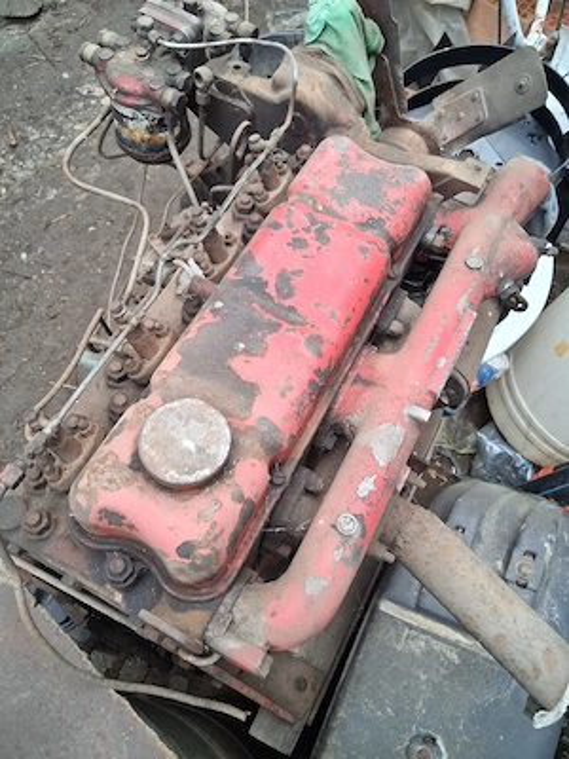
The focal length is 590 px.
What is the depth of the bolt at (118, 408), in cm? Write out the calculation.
Endpoints: (126, 395), (110, 418)
True size ≈ 2.4 cm
Size in the image = √((126 − 110)² + (418 − 395)²) = 28 px
Depth = focal length × true size / size in the image = 590 × 2.4 / 28 = 50.6 cm
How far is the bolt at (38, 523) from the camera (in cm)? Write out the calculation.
Endpoints: (22, 523), (54, 523)
True size ≈ 2.4 cm
Size in the image = 54 − 22 = 32 px
Depth = focal length × true size / size in the image = 590 × 2.4 / 32 = 44.2 cm
